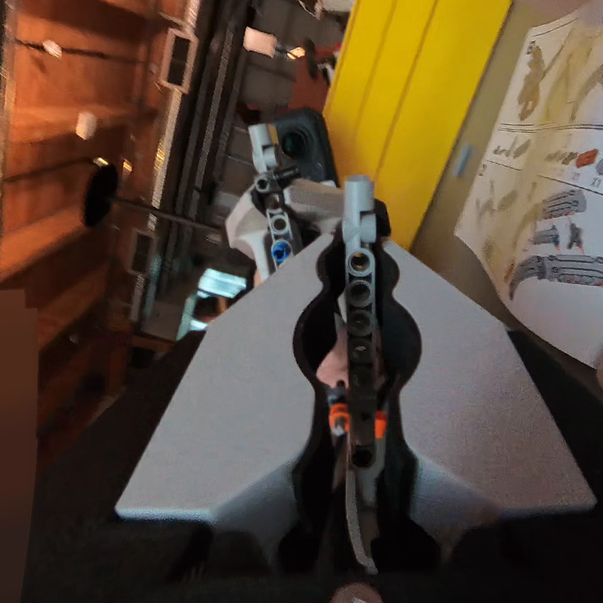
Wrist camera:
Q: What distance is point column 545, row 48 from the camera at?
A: 0.229 m
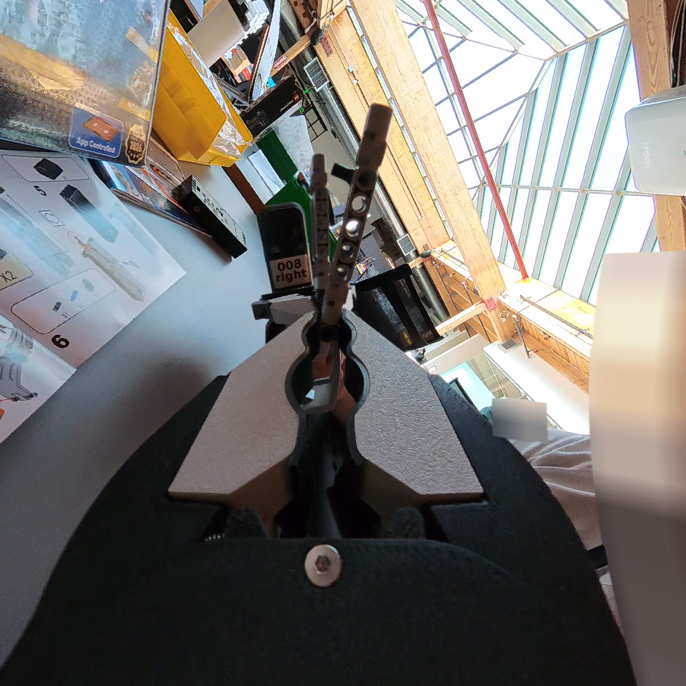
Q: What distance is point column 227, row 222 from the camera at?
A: 0.449 m
